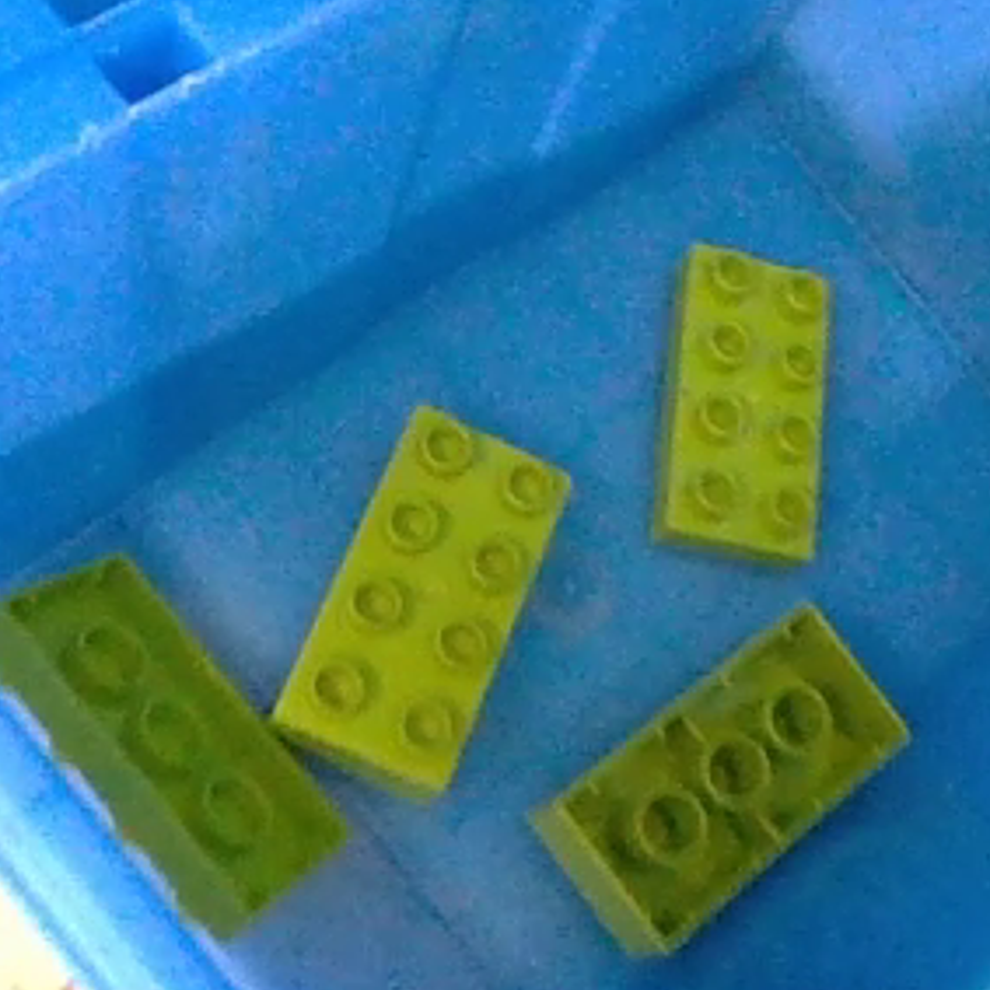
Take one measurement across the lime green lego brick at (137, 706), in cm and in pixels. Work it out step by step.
Actual size: about 6.4 cm
Edges: (39, 584), (284, 890)
Apparent size = sqrt((284 - 39)^2 + (890 - 584)^2) = 392 px
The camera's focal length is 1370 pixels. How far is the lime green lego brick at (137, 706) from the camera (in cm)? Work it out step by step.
Distance = focal length * actual size / apparent size = 1370 * 6.4 / 392 = 22.4 cm
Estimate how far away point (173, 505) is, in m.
0.25
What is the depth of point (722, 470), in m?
0.27
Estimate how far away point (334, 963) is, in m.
0.24
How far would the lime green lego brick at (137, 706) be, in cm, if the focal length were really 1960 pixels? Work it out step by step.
Distance = focal length * actual size / apparent size = 1960 * 6.4 / 392 = 32.0 cm
